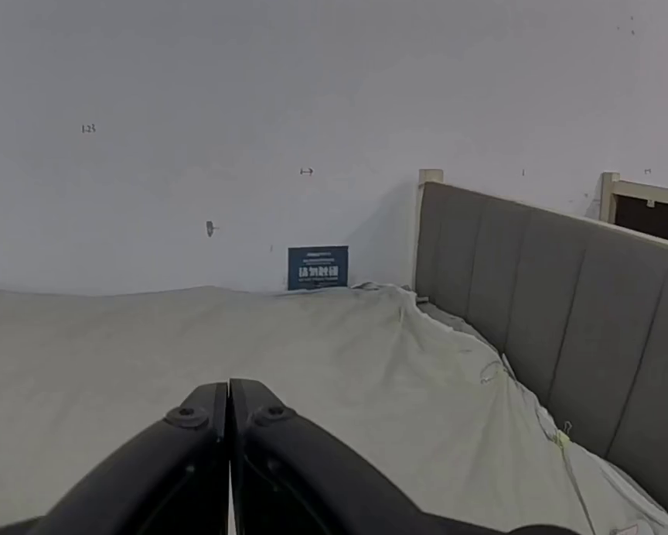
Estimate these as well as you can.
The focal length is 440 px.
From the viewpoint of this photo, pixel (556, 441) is 58.1 cm away.
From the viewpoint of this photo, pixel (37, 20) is 88.7 cm away.
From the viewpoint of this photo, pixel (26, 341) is 77.6 cm away.
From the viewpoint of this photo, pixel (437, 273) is 110.7 cm away.
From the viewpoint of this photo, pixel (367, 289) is 124.9 cm away.
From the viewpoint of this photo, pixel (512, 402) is 67.3 cm away.
